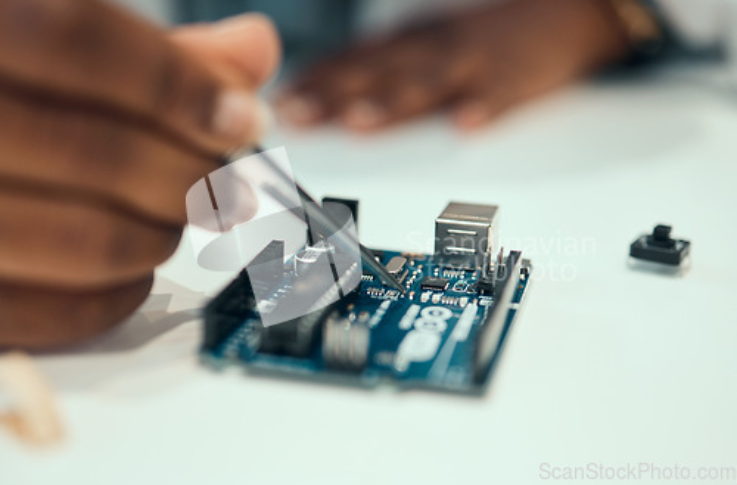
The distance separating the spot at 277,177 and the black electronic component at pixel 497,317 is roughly 5.2 centimeters.
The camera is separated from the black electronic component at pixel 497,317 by 24.0 centimeters.
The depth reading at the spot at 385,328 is 24.4 centimeters.
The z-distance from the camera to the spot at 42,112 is 22.2 centimeters.
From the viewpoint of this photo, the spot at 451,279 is 26.6 centimeters away.
